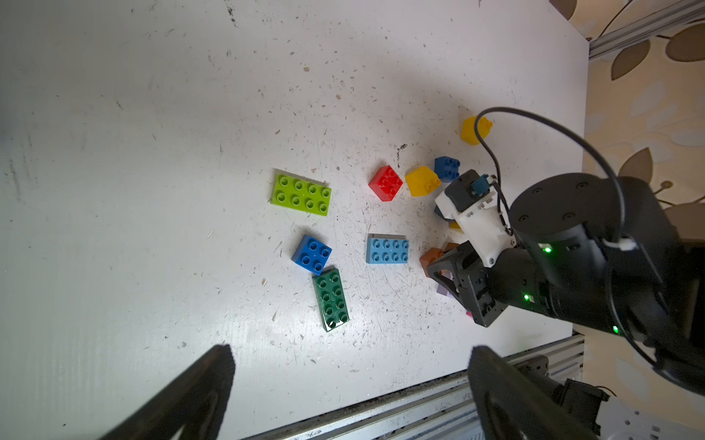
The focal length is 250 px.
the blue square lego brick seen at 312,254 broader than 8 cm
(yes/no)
no
